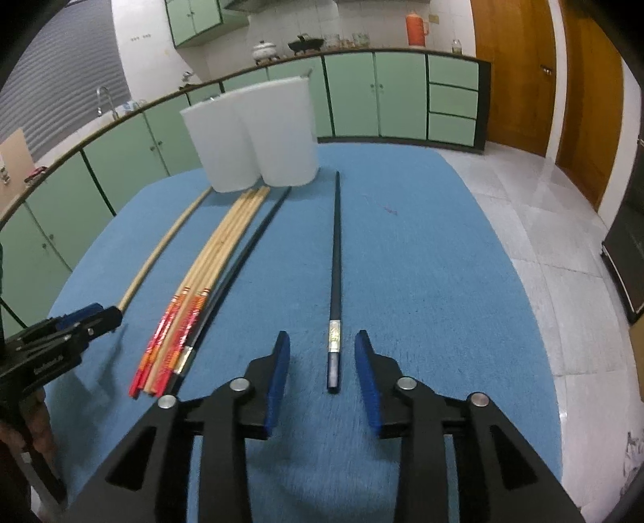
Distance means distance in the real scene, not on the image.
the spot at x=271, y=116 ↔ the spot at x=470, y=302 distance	9.3 inches
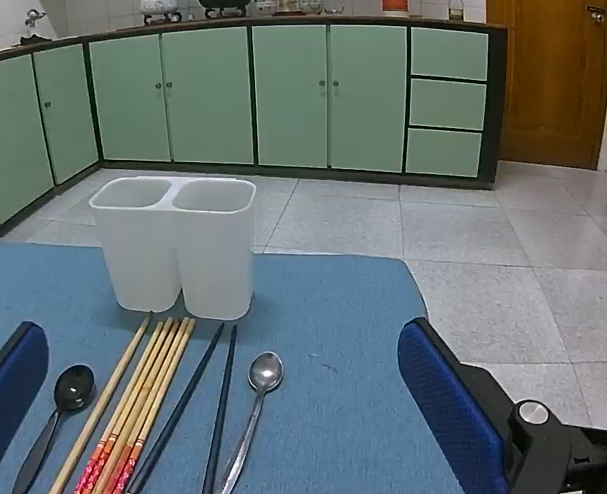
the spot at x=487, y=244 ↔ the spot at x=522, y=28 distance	56.8 inches
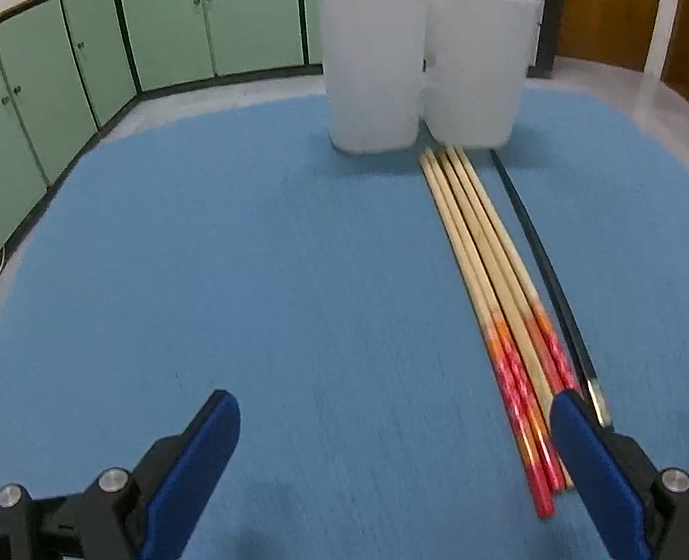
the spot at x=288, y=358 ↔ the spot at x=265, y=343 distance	0.6 inches
